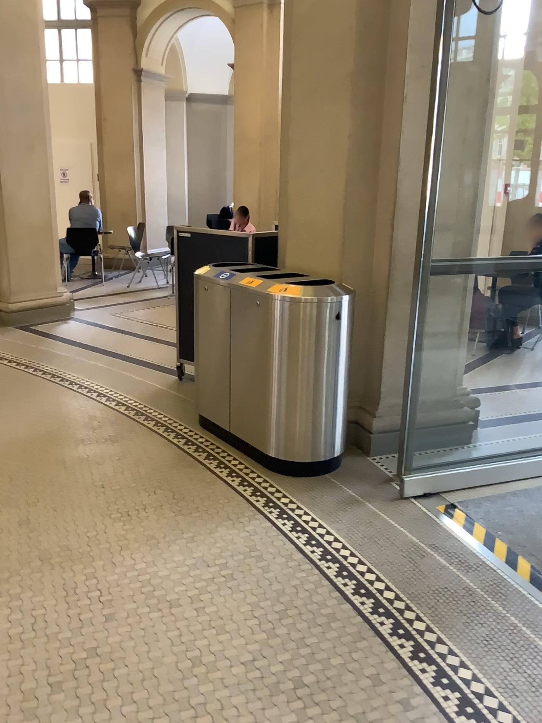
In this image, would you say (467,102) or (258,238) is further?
(258,238)

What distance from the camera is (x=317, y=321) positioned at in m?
3.11

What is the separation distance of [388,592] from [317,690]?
0.57 m

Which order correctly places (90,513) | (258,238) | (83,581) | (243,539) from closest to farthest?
(83,581) → (243,539) → (90,513) → (258,238)

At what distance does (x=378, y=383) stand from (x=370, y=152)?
4.23 ft

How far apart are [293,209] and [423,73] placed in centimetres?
127

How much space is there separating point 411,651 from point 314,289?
1729mm

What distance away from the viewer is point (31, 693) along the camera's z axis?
194cm

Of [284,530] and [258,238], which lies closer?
[284,530]

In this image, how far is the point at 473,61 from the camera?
3310mm

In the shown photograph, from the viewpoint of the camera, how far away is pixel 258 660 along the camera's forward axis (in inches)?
81.6

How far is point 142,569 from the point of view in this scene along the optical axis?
2.55m

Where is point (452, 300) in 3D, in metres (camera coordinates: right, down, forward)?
(1.09, -0.37, 3.76)

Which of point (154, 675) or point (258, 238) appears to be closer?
point (154, 675)

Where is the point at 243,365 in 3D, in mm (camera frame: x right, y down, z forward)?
(-150, 22, 3441)

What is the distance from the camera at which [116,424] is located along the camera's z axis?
13.2 ft

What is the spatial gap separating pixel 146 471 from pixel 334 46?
98.5 inches

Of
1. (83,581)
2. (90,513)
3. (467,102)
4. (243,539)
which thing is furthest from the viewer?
(467,102)

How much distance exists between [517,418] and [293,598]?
2.51m

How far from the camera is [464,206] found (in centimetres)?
354

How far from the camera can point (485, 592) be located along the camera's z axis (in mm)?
2441

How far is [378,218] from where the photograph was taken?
3.50m

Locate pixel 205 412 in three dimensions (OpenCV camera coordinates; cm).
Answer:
(-42, 32, 398)
